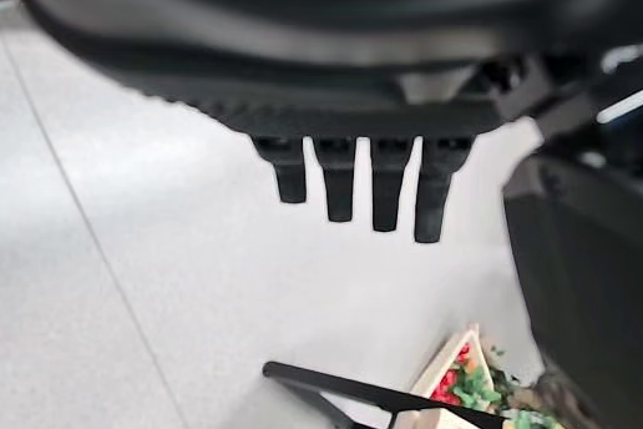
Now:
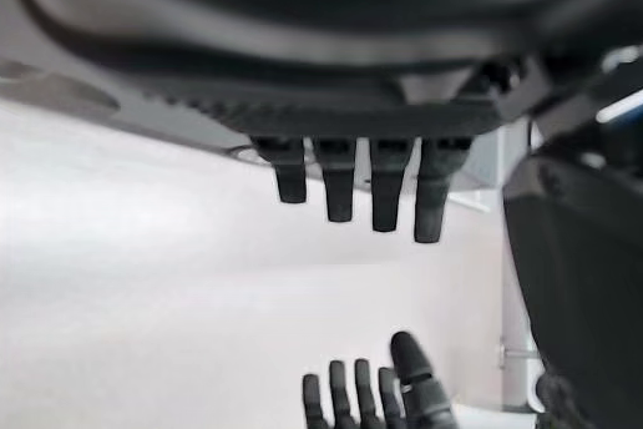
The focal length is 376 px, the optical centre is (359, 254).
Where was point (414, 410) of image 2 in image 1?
hidden
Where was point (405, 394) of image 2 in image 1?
hidden
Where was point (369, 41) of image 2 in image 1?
on the gripper
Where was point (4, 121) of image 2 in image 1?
[20, 52]
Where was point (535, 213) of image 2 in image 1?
on the gripper
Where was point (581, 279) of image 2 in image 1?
on the gripper
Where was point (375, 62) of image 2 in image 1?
on the gripper
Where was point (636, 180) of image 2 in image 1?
on the gripper
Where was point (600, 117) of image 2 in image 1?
on the gripper
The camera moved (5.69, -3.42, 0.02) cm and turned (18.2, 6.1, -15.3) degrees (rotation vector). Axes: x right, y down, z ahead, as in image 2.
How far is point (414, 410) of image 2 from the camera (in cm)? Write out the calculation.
In image 1: hidden, so can't triangulate
Estimated depth ~ 20.5 cm
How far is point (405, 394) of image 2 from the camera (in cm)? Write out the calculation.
In image 1: hidden, so can't triangulate
Estimated depth ~ 21.1 cm
